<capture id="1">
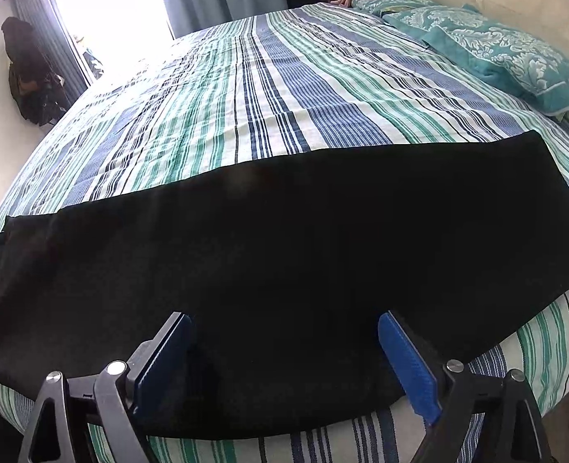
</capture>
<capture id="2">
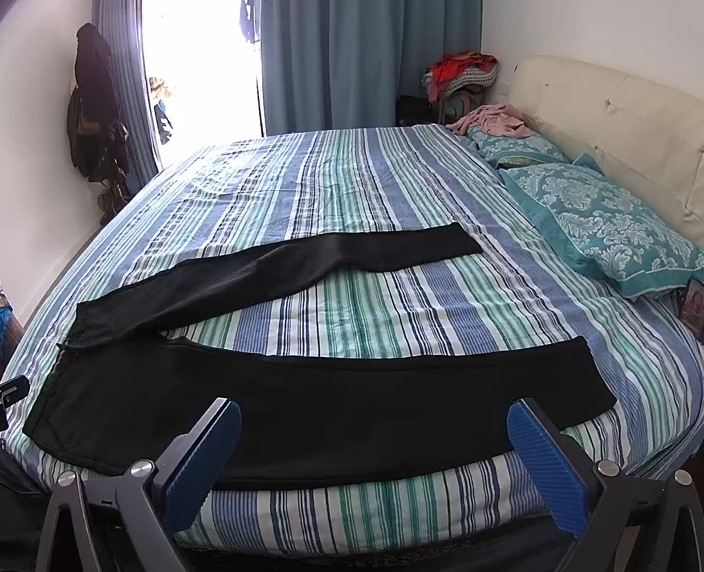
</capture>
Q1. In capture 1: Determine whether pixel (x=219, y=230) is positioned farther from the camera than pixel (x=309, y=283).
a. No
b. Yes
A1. b

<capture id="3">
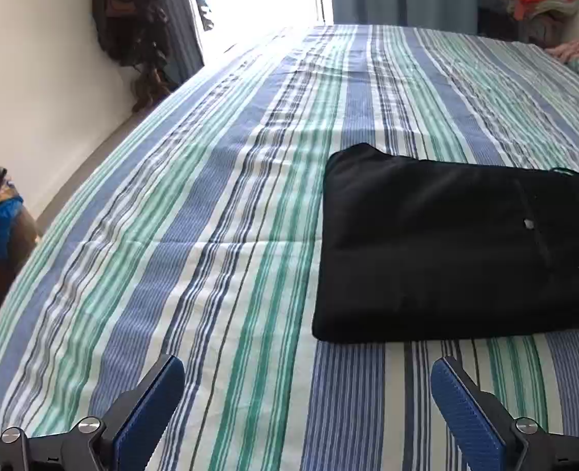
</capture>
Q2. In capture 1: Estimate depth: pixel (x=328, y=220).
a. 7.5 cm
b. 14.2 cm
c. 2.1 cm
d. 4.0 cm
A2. b

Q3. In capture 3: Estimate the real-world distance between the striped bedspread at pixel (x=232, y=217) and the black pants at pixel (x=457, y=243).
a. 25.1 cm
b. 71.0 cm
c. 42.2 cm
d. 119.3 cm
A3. a

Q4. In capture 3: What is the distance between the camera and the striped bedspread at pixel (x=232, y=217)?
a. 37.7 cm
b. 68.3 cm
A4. a

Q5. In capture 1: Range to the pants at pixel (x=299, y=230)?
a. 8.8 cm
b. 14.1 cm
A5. b

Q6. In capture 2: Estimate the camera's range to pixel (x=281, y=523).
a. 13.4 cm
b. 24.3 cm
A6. b

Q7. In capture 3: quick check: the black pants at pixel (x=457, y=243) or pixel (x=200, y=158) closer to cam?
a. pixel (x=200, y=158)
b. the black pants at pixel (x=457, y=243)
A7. b

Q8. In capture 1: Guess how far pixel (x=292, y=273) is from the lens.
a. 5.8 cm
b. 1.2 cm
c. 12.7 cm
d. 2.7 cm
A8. c

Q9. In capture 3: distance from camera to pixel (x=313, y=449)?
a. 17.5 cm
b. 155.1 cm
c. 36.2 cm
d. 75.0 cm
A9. a

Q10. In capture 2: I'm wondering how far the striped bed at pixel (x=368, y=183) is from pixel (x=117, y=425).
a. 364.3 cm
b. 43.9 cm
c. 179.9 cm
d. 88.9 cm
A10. d

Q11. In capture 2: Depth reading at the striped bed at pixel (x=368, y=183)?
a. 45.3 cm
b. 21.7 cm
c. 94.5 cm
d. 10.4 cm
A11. c

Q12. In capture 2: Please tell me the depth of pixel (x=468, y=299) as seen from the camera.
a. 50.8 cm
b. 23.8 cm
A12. a

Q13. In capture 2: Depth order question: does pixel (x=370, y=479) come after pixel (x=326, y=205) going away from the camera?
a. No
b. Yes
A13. a

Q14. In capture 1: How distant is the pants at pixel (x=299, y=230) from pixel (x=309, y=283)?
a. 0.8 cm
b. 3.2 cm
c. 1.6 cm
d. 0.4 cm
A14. b

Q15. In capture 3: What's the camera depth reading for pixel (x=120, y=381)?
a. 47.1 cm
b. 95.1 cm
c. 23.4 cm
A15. c

